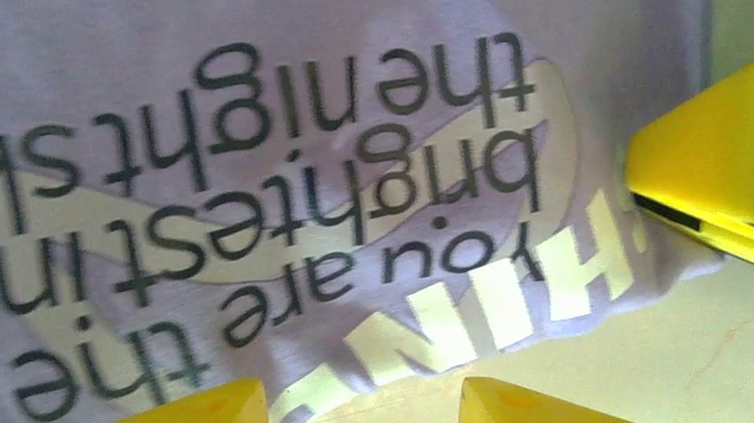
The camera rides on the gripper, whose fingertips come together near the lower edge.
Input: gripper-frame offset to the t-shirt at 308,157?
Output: 14 mm to the left, 32 mm up, 51 mm forward
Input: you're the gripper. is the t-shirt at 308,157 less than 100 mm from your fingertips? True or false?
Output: true
